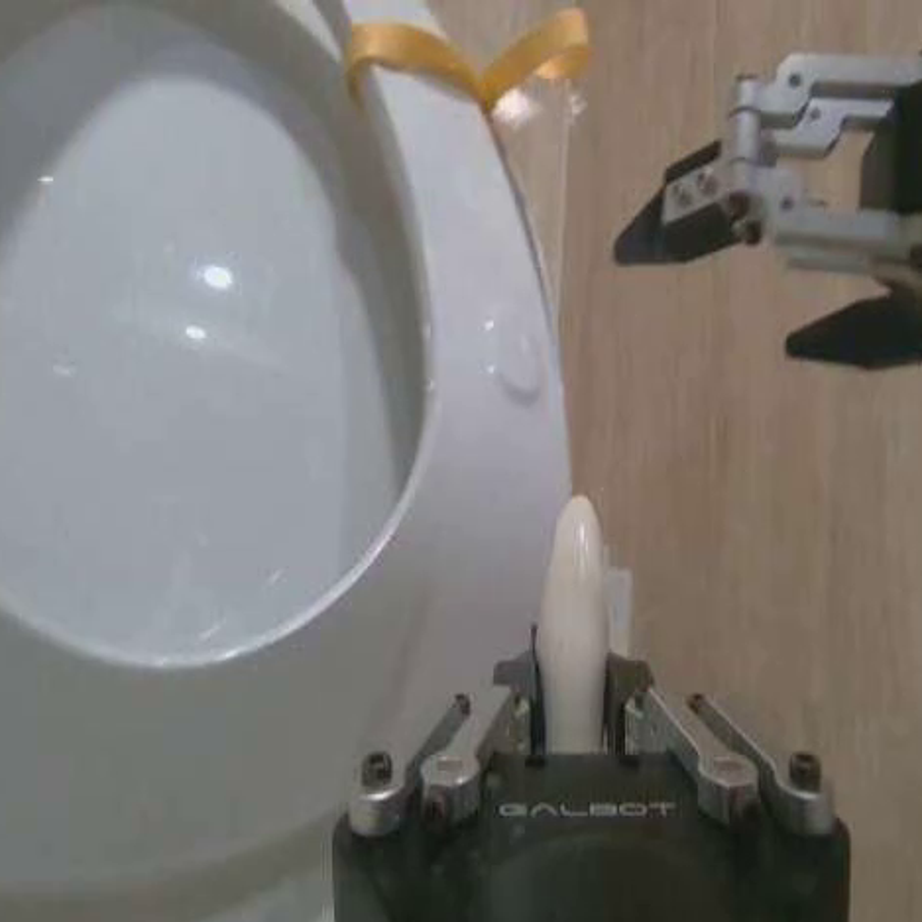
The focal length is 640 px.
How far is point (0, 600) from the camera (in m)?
0.20
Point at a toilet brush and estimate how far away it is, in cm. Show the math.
Location: (575, 592)
Opposite edges: (537, 625), (608, 625)
Size in pixels = 608 - 537 = 71 px
True size ~ 2.1 cm
Distance = focal length * true size / size in pixels = 640 * 2.1 / 71 = 18.9 cm
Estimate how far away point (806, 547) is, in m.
0.55
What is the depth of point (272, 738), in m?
0.25
